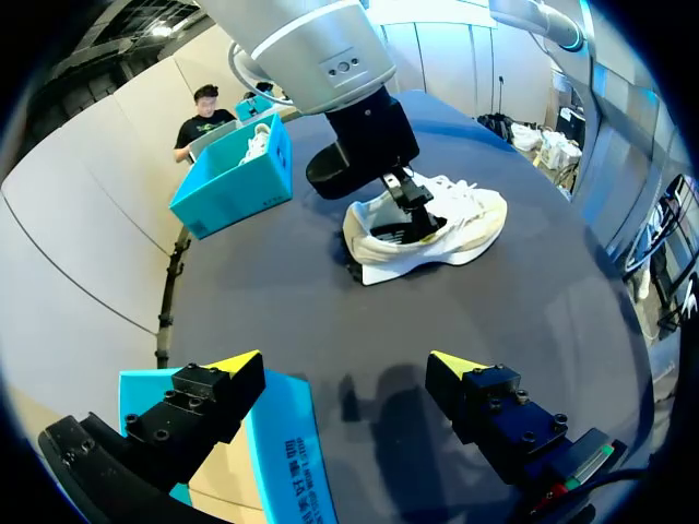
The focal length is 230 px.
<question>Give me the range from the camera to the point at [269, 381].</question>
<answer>20.6 centimetres</answer>
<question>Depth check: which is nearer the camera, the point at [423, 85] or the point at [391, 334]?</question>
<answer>the point at [391, 334]</answer>
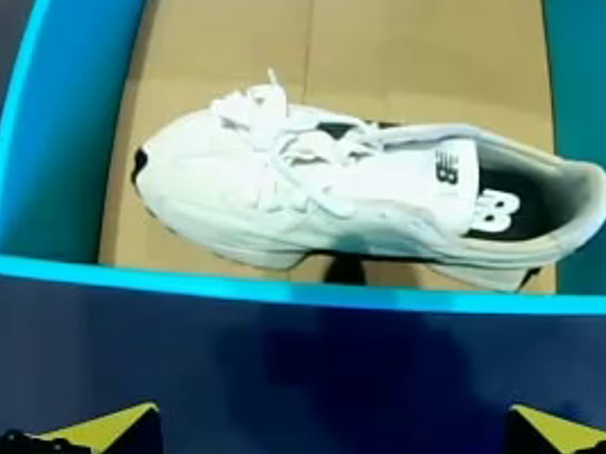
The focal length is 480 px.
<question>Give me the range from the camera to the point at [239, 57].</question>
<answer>35.8 centimetres</answer>
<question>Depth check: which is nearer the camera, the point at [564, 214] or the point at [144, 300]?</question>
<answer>the point at [564, 214]</answer>
